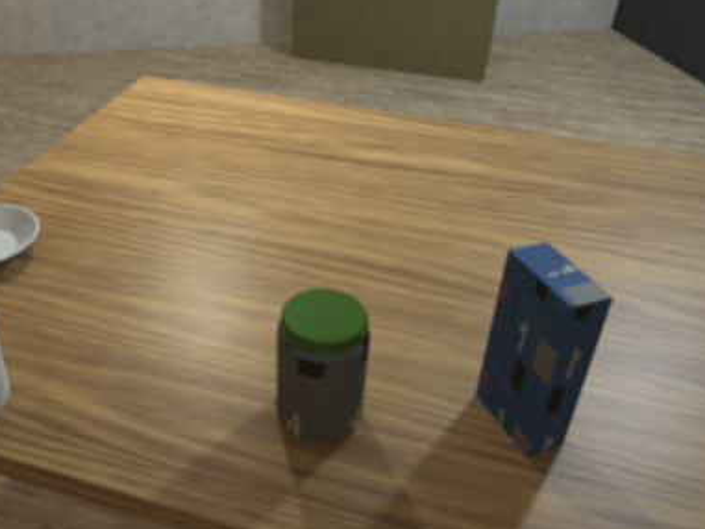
the surface at (x=596, y=319) depth from viewpoint: 24.9 inches.
measured distance the box at pixel (x=541, y=346) to the jar at pixel (x=321, y=365): 7.5 inches.
lens-to-surface at (x=0, y=337) distance: 31.0 inches.
